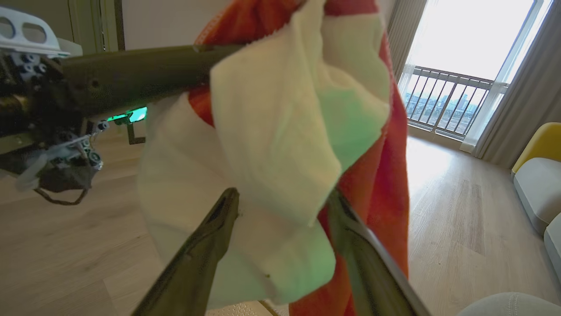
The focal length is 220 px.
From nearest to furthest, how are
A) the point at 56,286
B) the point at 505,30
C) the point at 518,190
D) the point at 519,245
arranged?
1. the point at 56,286
2. the point at 519,245
3. the point at 518,190
4. the point at 505,30

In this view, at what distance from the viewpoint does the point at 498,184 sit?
183.2 centimetres

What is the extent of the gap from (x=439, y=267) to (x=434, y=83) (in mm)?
3022

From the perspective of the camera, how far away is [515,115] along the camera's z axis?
2.397 meters

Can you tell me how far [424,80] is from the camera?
303.9 cm

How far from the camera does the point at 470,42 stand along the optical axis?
2673mm

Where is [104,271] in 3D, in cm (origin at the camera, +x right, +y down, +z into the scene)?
(-49.0, 31.8, 59.8)

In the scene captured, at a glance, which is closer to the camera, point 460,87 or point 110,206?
point 110,206

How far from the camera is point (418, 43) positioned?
293.4 centimetres

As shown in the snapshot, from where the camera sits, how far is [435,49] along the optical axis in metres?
2.917

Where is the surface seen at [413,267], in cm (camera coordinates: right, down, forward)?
(50.8, 41.2, 80.8)

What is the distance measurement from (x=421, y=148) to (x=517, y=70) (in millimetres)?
1433

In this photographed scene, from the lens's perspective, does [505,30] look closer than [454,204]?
No

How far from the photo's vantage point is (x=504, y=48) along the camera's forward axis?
8.157 ft

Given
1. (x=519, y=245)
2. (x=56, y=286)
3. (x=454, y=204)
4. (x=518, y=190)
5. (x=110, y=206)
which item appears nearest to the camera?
(x=56, y=286)

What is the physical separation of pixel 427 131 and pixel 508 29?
4.767 feet

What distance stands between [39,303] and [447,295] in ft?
3.875

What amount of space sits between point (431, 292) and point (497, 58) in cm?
327.8

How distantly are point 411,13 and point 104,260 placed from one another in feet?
12.579

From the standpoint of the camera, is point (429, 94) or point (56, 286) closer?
point (56, 286)

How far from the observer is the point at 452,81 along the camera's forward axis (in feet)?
9.377

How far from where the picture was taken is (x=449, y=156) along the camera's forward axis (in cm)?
243.1

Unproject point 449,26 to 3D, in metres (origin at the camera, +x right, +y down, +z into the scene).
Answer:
(2.243, -1.722, 2.770)
